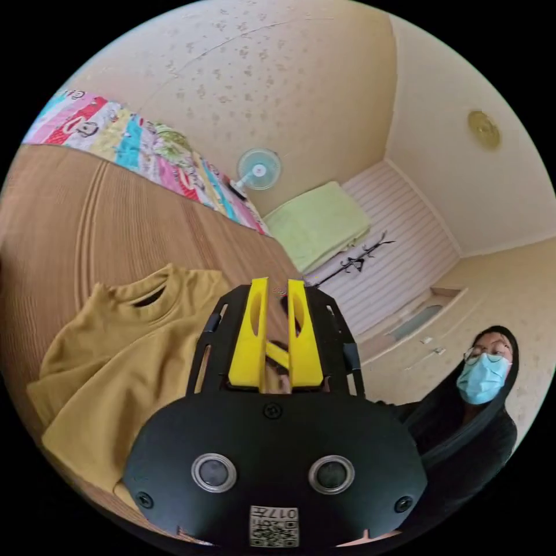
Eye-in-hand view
Q: Which is further off, the spot at pixel (283, 299) or the spot at pixel (344, 292)?
A: the spot at pixel (344, 292)
Q: What depth does the camera see the spot at pixel (262, 201) at? (in feet)
A: 7.1 ft
Q: does the spot at pixel (224, 228) sit closer to the lens than the spot at pixel (347, 277) does
A: yes
Q: camera to the spot at pixel (410, 260) distance pls
(in feet)
A: 7.5 ft
